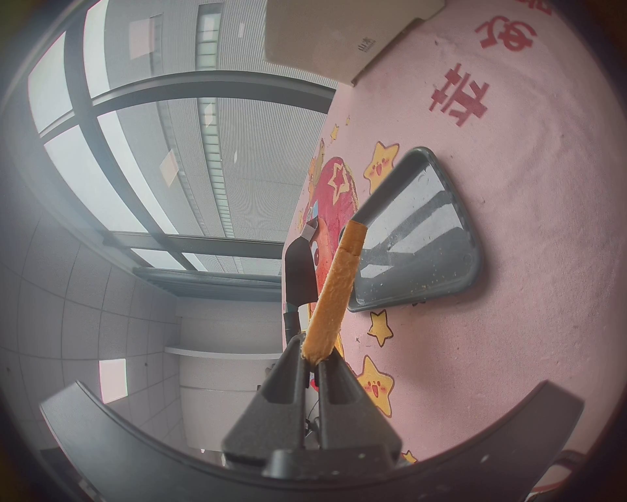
How far away does the spot at pixel [434, 215] sit from the point where this was shot (m)? Format: JSON
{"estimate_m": 0.102}
depth of the spot at pixel [425, 253]
Measure in m. Format: JSON
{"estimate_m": 0.109}
What's the camera depth reading for the spot at pixel [252, 292] (m)? Format: JSON
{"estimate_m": 2.480}
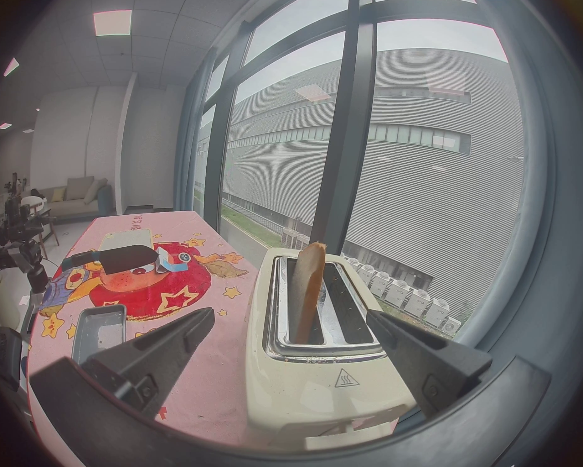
How far away does the spot at pixel [345, 107] sit from the point where this was shot (m)? Format: JSON
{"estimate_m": 0.474}
depth of the spot at pixel [351, 322]
Measure in m. Format: JSON
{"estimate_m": 0.127}
What's the camera depth reading for the spot at pixel [225, 187] (m)? Format: JSON
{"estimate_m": 1.505}
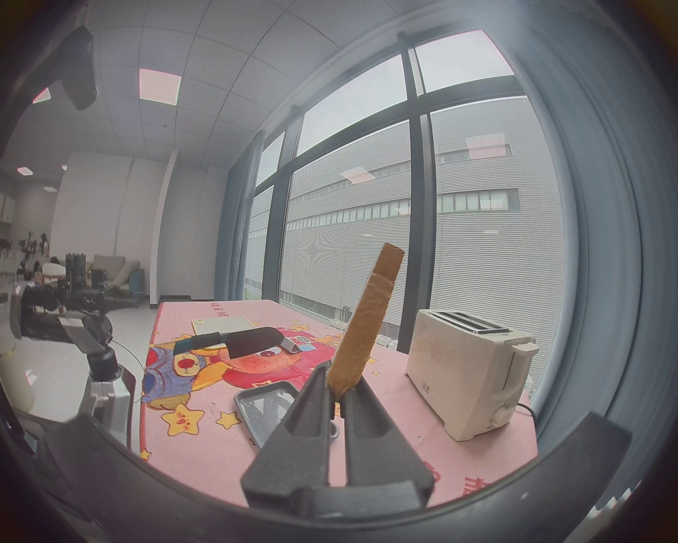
How far away does the spot at pixel [301, 263] sit from the point where this was shot (m)? Format: JSON
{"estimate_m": 1.537}
depth of the spot at pixel [288, 169]
Measure in m. Format: JSON
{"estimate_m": 1.790}
What's the camera depth reading for the spot at pixel [489, 193] (m)? Format: JSON
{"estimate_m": 0.595}
